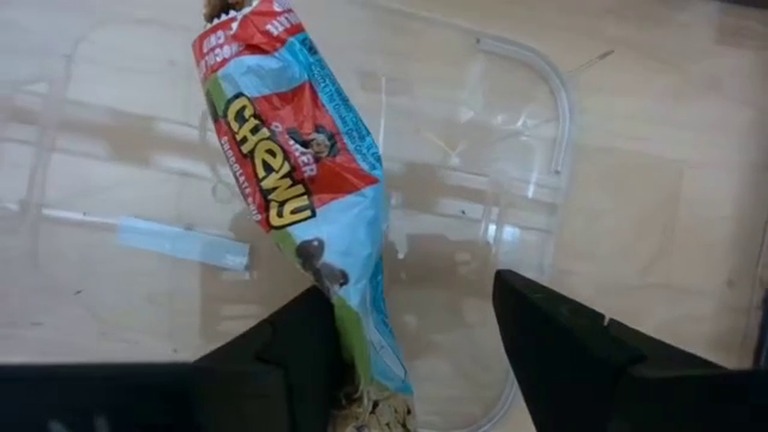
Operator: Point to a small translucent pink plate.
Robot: This image doesn't seem to have a small translucent pink plate in it.
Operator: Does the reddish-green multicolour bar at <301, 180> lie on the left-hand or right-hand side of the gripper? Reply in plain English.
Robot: To bring the tool in line with the reddish-green multicolour bar at <301, 180>, nudge it left.
